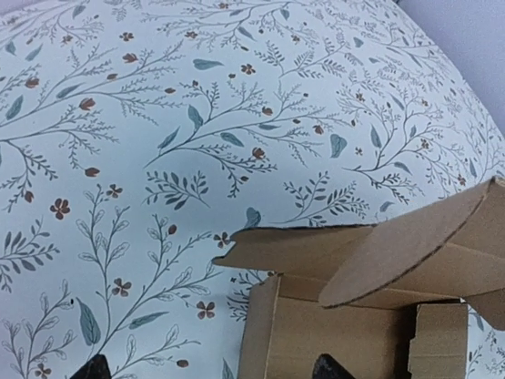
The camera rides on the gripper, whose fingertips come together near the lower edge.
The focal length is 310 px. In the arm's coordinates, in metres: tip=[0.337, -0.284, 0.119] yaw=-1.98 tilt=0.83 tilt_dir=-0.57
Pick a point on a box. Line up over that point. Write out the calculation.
Box: at (392, 314)
Where the gripper would land: (182, 352)
Error right in the image ≈ 0.184 m
Error up in the image ≈ 0.018 m
Image right, in the arm's axes = (cos(yaw), sin(yaw)) = (cos(-1.98), sin(-1.98)) = (-0.398, -0.917)
Image up, in the arm's axes = (-sin(yaw), cos(yaw)) = (0.917, -0.398)
Move = error right × image right + error up × image up = 0.184 × (-0.398, -0.917) + 0.018 × (0.917, -0.398) = (-0.057, -0.176) m
New position = tip + move = (0.337, -0.284) + (-0.057, -0.176) = (0.280, -0.460) m
Distance to move = √((-0.057)² + (-0.176)²) = 0.185 m
Lined up before moving (within 0.02 m)? 0.185 ≥ 0.02, so no
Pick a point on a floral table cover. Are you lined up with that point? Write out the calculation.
Floral table cover: at (106, 137)
Where the gripper would land: (182, 352)
Error right in the image ≈ -0.073 m
Error up in the image ≈ 0.170 m
Image right, in the arm's axes = (cos(yaw), sin(yaw)) = (cos(-1.98), sin(-1.98)) = (-0.398, -0.917)
Image up, in the arm's axes = (-sin(yaw), cos(yaw)) = (0.917, -0.398)
Move = error right × image right + error up × image up = -0.073 × (-0.398, -0.917) + 0.170 × (0.917, -0.398) = (0.185, -0.001) m
New position = tip + move = (0.337, -0.284) + (0.185, -0.001) = (0.522, -0.285) m
Distance to move = √(0.185² + (-0.001)²) = 0.185 m
Lined up (within 0.02 m)? 0.185 ≥ 0.02, so no
